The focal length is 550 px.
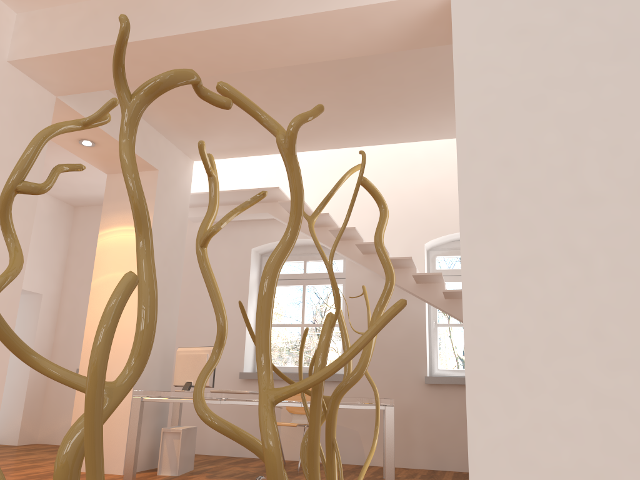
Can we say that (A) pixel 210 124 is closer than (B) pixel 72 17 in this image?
No

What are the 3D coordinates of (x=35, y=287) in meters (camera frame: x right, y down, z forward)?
(-3.91, 0.66, 7.61)

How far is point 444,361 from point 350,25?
241 inches

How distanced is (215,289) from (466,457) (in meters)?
6.18

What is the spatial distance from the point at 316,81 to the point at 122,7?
169cm

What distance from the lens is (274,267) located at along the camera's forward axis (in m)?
0.57

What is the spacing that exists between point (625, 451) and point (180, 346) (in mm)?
7483

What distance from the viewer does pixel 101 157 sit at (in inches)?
220

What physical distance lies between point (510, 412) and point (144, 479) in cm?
525

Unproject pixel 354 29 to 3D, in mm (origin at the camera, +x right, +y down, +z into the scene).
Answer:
(215, -1331, 3497)

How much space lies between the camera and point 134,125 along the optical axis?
1.64ft

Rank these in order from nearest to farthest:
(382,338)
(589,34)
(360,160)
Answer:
(589,34) < (382,338) < (360,160)

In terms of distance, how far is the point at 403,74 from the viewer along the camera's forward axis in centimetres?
468

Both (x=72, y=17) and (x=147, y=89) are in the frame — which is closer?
(x=147, y=89)

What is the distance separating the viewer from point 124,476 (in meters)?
4.61

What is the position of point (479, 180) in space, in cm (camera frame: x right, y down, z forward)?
(9, -3, 30)

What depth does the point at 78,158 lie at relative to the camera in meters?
6.63

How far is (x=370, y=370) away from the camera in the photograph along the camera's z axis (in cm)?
660

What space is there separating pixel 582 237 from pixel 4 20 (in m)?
4.67

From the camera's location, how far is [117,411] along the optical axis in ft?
17.2

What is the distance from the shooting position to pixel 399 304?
51cm

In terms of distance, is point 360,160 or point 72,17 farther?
point 360,160

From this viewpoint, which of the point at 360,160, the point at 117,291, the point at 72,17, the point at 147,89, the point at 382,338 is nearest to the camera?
the point at 117,291
